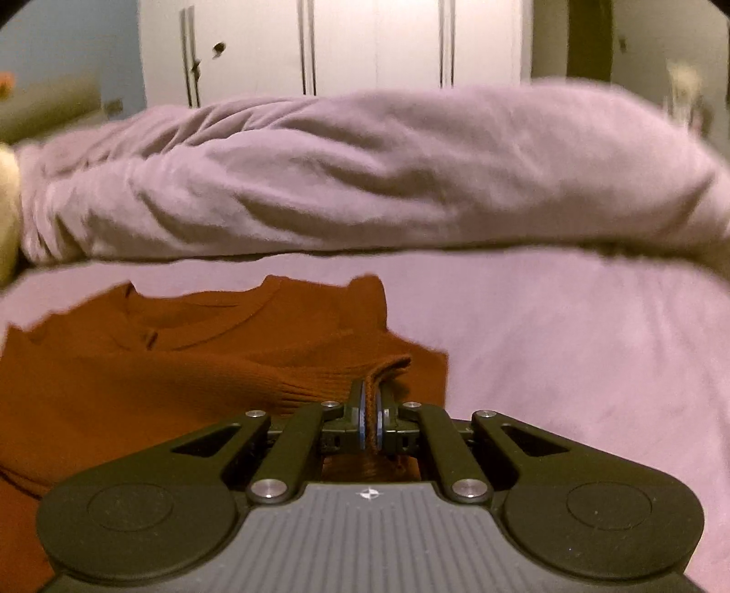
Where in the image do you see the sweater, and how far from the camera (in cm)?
[182, 365], 18.0 cm

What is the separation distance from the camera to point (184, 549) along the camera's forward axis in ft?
0.118

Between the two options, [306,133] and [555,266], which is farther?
[306,133]

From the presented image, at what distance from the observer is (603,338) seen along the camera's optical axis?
0.220 m

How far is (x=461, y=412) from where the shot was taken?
0.189 m

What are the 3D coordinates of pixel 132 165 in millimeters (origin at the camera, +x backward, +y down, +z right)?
(-365, -201, -335)

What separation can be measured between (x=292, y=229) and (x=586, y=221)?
1.016 feet

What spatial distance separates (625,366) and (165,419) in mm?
306

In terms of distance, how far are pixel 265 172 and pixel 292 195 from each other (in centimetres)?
4.8

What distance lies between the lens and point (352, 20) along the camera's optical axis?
1.403m

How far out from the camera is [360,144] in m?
0.328

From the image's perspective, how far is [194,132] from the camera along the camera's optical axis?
466 mm

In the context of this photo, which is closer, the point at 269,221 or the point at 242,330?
the point at 242,330

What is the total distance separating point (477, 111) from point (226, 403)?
1.094 ft

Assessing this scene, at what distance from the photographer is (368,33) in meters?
1.448

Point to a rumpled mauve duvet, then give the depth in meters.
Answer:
(365, 173), 0.320 meters

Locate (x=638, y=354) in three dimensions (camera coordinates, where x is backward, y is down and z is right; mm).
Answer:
(-204, 37, 210)

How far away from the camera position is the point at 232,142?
363mm

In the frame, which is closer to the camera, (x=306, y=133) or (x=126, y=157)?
(x=306, y=133)
